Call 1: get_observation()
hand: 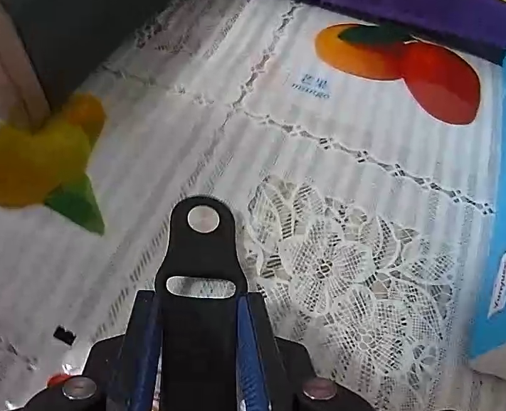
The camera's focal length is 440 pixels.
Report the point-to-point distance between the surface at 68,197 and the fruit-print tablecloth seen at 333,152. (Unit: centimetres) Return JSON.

{"answer_cm": 10.1}

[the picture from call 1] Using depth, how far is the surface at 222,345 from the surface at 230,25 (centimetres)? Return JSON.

{"answer_cm": 15.3}

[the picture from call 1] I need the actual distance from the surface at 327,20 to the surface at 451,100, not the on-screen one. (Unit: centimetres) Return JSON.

{"answer_cm": 7.3}

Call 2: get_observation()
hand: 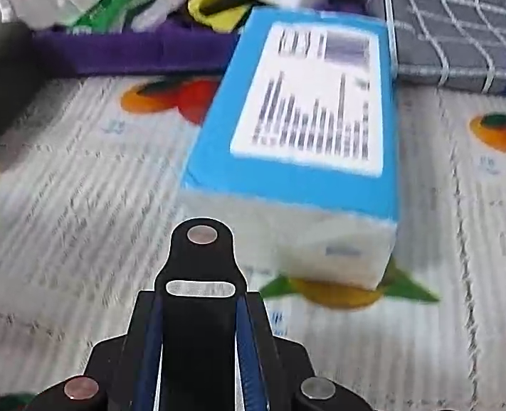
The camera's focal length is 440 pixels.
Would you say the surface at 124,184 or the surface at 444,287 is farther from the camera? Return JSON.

{"answer": "surface at 124,184"}

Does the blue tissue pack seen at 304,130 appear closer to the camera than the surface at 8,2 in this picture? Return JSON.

{"answer": true}

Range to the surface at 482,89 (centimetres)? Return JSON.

{"answer_cm": 29.4}

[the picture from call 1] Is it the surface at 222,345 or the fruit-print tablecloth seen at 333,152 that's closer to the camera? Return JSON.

{"answer": "surface at 222,345"}

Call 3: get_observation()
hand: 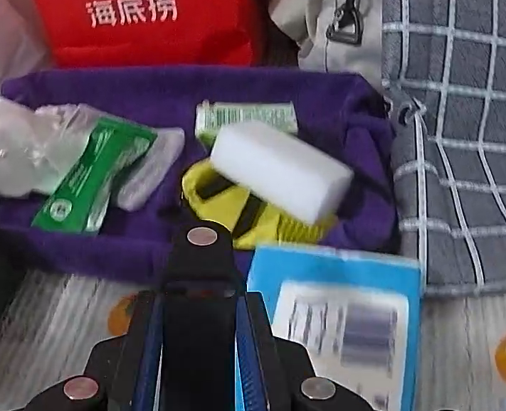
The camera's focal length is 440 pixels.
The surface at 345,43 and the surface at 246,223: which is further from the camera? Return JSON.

{"answer": "surface at 345,43"}

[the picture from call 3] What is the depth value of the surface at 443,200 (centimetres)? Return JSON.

{"answer_cm": 28.0}

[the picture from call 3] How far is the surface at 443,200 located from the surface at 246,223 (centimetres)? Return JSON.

{"answer_cm": 13.7}

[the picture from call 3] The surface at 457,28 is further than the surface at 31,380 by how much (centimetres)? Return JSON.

{"answer_cm": 5.0}

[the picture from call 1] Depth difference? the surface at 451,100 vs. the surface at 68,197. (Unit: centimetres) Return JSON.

{"answer_cm": 3.3}

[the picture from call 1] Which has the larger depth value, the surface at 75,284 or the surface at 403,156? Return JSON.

{"answer": "surface at 403,156"}

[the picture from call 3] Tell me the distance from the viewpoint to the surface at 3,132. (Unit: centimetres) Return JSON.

{"answer_cm": 30.4}

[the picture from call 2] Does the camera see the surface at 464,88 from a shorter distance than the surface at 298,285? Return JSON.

{"answer": false}

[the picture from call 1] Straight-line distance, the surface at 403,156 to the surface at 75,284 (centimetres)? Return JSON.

{"answer_cm": 13.0}

